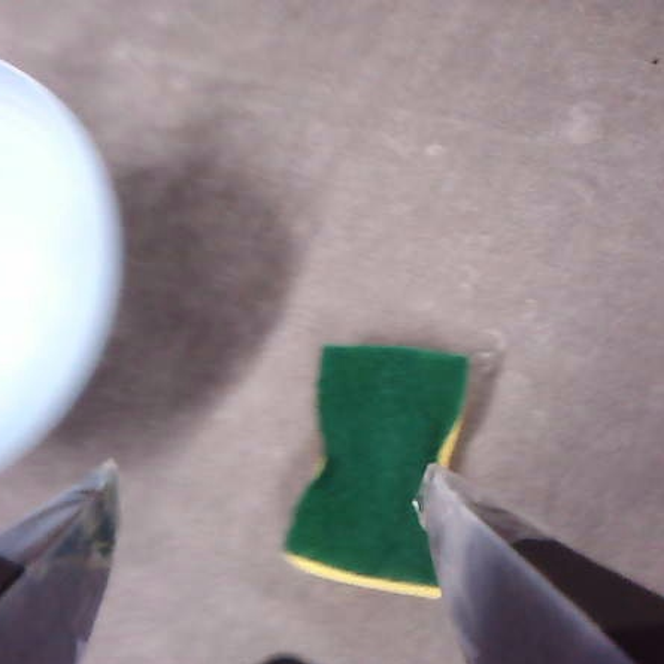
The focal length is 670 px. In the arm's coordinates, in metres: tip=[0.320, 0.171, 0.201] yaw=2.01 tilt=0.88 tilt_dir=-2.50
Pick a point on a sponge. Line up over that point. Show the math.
Sponge: pixel (390, 399)
Where the gripper would land: (373, 611)
Offset right in the image ≈ 0.017 m
Offset up in the image ≈ 0.083 m
Image right, in the arm's axes = (cos(yaw), sin(yaw)) = (cos(2.01), sin(2.01)) = (-0.425, 0.905)
Image up, in the arm's axes = (-sin(yaw), cos(yaw)) = (-0.905, -0.425)
Move = offset right × image right + offset up × image up = 0.017 × (-0.425, 0.905) + 0.083 × (-0.905, -0.425) = (-0.082, -0.020) m
New position = tip + move = (0.320, 0.171) + (-0.082, -0.020) = (0.238, 0.151) m
Length of the move = √((-0.082)² + (-0.020)²) = 0.084 m
Lined up before moving (within 0.02 m)? 0.084 ≥ 0.02, so no
